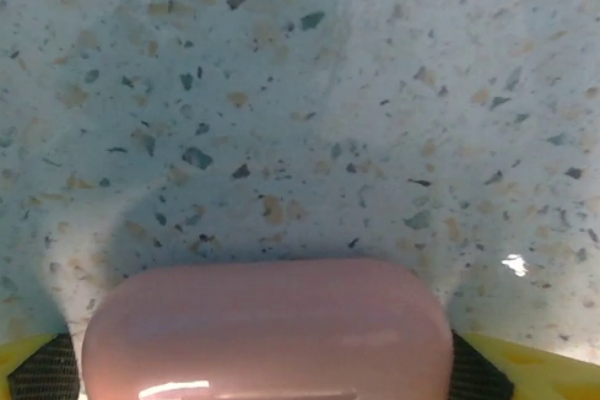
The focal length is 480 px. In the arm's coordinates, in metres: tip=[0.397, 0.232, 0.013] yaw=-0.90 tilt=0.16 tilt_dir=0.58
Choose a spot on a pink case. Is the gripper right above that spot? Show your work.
Pink case: pixel (264, 360)
Spot straight below the gripper: (255, 358)
Error right in the picture ≈ 0.001 m
Error up in the picture ≈ 0.014 m
Picture right, in the arm's axes = (cos(yaw), sin(yaw)) = (cos(-0.90), sin(-0.90)) = (0.622, -0.783)
Picture up, in the arm's axes = (-sin(yaw), cos(yaw)) = (0.783, 0.622)
Move = error right × picture right + error up × picture up = 0.001 × (0.622, -0.783) + 0.014 × (0.783, 0.622) = (0.012, 0.008) m
Goal = tip + move = (0.397, 0.232) + (0.012, 0.008) = (0.409, 0.240) m
Distance to move = √(0.012² + 0.008²) = 0.014 m
Lined up (within 0.02 m)? 0.014 < 0.02, so yes
